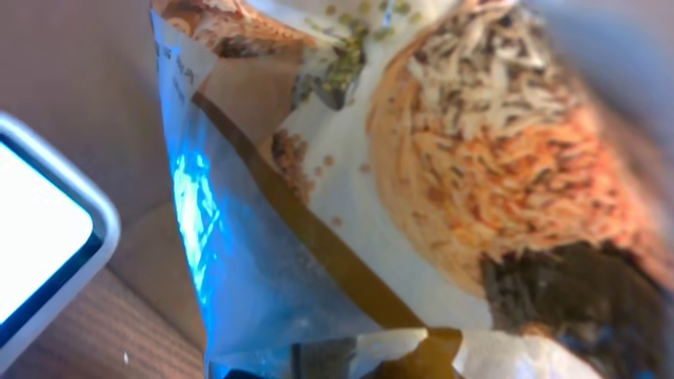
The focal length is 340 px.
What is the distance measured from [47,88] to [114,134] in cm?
4.3

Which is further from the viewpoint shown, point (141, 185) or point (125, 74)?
point (141, 185)

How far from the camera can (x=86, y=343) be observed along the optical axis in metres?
0.21

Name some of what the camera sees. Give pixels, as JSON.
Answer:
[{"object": "glossy printed grain bag", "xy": [442, 158]}]

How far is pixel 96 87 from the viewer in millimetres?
196

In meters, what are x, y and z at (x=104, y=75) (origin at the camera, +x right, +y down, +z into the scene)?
(-0.130, -0.064, 0.192)

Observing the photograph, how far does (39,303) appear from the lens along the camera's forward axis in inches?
5.37

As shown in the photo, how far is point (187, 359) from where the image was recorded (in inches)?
10.52

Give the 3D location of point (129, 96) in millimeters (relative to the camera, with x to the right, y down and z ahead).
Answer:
(-119, -53, 197)

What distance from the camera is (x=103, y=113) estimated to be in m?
0.20

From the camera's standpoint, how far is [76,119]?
8.13 inches

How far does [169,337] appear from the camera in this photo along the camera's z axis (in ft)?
0.86

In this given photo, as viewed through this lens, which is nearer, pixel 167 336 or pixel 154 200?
pixel 154 200

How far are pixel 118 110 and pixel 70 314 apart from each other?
0.430 ft

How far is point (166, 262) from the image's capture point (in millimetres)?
256

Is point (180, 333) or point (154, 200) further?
point (180, 333)

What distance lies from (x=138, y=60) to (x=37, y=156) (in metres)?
0.07

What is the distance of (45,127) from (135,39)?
8.9cm
